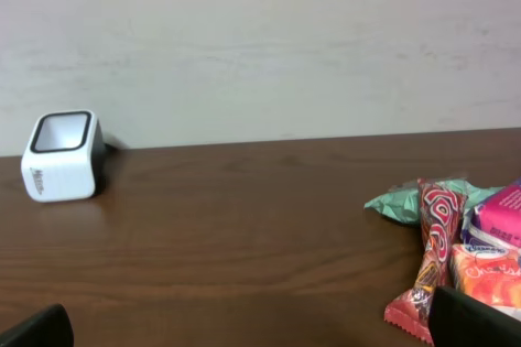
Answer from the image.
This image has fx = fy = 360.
gripper nearer the small orange packet seen at (490, 279) vs the white barcode scanner seen at (64, 153) = the small orange packet
the green packet seen at (394, 204) approach depth from the gripper tips = 0.281 m
sensor-to-red wrapper seen at (408, 308) distance = 0.277 m
side shift to align with the red wrapper seen at (408, 308) = 0.131 m to the right
